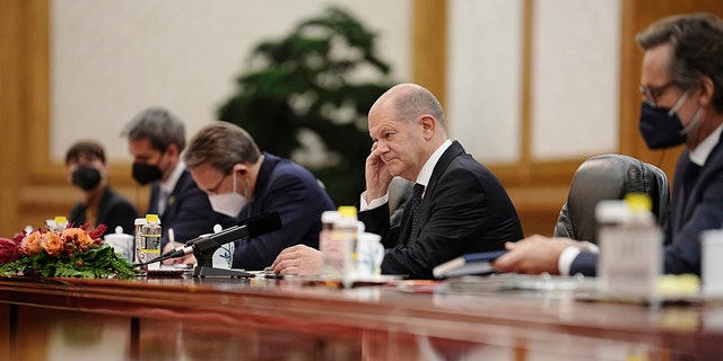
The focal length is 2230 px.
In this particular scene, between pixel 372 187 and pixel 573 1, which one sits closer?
pixel 372 187

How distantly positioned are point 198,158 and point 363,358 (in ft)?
18.3

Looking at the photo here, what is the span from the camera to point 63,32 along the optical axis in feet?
54.1

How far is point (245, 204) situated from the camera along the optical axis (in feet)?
33.6

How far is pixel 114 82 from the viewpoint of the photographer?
54.5 ft

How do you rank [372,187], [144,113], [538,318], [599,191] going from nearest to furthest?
[538,318] < [599,191] < [372,187] < [144,113]

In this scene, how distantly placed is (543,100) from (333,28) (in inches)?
63.4

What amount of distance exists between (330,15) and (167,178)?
2.88 m

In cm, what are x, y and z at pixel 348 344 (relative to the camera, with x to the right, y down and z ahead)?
(-3, 33, 445)

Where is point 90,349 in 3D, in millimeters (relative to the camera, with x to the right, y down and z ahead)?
(-738, 461, 6074)

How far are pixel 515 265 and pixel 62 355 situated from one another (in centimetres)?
160

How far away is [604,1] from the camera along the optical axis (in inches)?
482

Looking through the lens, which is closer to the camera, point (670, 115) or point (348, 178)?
point (670, 115)

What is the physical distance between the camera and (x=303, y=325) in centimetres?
470

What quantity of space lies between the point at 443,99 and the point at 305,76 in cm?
247

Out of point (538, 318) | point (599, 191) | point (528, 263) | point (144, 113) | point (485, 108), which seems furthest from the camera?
point (485, 108)

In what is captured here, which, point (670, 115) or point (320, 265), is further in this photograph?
point (320, 265)

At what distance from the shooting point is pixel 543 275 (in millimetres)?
5207

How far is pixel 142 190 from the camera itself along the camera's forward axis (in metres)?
16.8

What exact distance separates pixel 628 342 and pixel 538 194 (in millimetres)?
10495

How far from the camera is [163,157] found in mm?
12250

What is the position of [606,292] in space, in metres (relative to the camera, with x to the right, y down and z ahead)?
(0.48, 0.22, 4.36)

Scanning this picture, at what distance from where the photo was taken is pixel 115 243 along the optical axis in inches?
388
